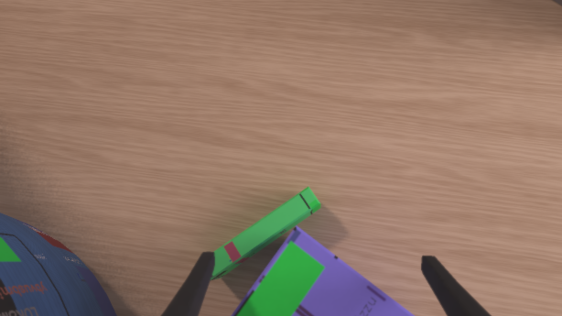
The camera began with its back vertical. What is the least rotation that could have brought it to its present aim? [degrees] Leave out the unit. 77
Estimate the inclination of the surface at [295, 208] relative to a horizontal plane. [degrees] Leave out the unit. 0
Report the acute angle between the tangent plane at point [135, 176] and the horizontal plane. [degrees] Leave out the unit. 0
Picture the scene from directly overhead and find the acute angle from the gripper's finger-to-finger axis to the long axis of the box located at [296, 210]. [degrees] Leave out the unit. 35
